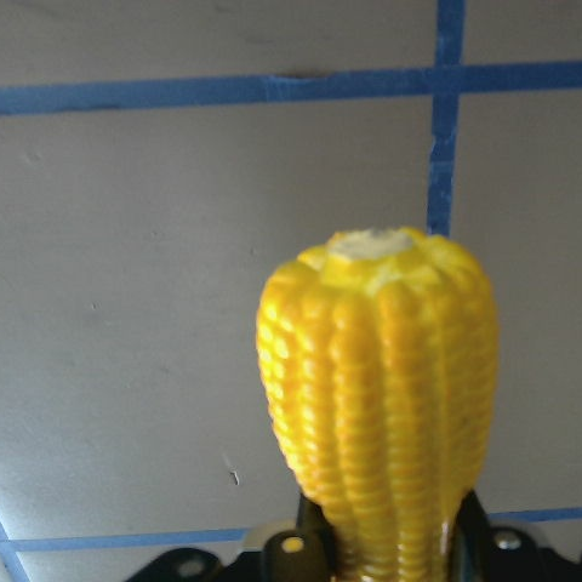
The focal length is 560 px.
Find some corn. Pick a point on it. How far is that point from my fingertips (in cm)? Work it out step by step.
Where the fingertips would meet: at (381, 494), depth: about 16.0 cm
Corn: at (376, 324), depth: about 10.7 cm
Forward = object depth - fingertip depth = 10.7 - 16.0 = -5.3 cm
Right of the fingertips: about -0.5 cm
Down from the fingertips: about -5.2 cm
Straight-line distance = sqrt(forward^2 + right^2 + down^2) = sqrt((-5.3)^2 + (-0.5)^2 + (-5.2)^2) = 7.4 cm
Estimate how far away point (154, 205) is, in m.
0.23
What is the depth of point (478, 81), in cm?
20.7
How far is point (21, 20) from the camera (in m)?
0.19
